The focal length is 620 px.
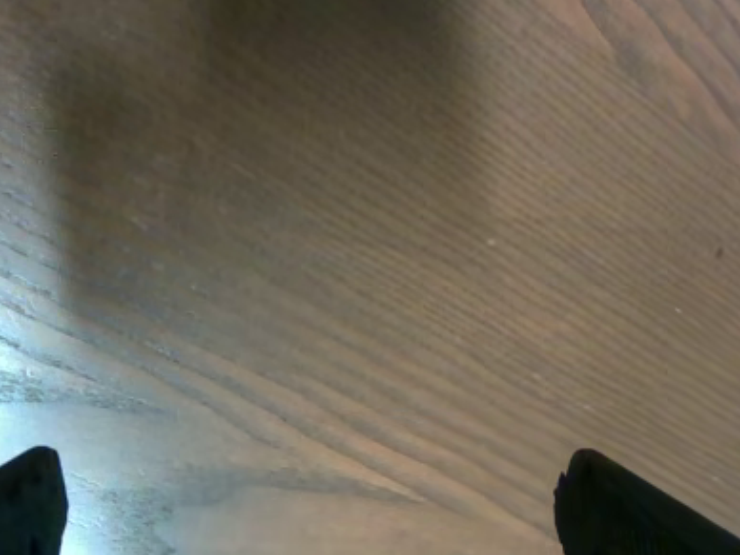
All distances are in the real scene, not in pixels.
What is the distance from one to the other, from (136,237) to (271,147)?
5.1cm

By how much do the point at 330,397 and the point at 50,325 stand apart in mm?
96

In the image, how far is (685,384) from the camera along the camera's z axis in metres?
0.291

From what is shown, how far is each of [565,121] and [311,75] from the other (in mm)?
102

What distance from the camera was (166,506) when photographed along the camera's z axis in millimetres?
200

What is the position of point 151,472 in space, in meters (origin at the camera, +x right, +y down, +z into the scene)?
(-0.071, 0.063, 0.195)

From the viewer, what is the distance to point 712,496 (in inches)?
12.30

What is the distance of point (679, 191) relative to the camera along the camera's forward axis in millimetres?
271

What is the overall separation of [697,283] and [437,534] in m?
0.156

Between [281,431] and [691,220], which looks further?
[691,220]

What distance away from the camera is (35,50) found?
0.528ft

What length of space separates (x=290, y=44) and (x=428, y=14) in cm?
5.0

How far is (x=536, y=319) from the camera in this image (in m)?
0.250

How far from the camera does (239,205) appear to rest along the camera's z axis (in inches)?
7.60

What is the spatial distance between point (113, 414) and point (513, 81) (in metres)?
0.179

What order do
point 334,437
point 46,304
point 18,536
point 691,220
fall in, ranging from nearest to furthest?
point 18,536, point 46,304, point 334,437, point 691,220

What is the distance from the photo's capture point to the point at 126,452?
0.191 metres

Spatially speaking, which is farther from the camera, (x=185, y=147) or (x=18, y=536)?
(x=185, y=147)

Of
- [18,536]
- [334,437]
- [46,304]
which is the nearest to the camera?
[18,536]

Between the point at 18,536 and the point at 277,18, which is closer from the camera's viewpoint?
the point at 18,536

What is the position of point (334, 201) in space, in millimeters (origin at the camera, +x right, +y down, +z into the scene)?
(-12, -26, 206)

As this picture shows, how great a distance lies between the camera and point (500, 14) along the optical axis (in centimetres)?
22.1

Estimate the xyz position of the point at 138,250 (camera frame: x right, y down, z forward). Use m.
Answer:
(-0.071, -0.008, 0.182)
